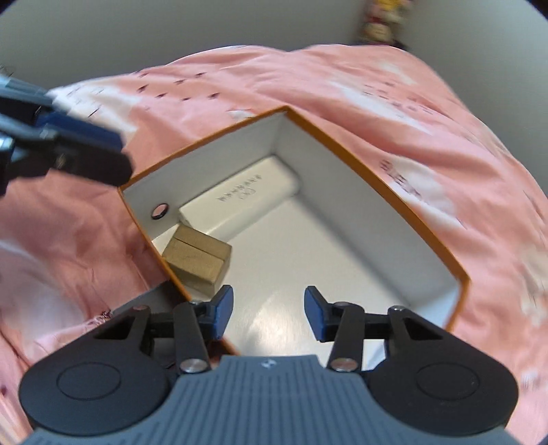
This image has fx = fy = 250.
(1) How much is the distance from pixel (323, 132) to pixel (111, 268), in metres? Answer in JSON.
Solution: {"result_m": 0.261}
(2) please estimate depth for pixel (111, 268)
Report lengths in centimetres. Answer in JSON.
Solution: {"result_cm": 23.4}
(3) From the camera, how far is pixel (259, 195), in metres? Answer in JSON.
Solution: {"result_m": 0.294}
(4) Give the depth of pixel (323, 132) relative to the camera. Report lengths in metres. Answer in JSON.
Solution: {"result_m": 0.246}
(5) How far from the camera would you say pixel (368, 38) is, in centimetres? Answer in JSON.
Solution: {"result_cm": 129.3}
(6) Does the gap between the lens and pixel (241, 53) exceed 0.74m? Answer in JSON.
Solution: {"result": false}
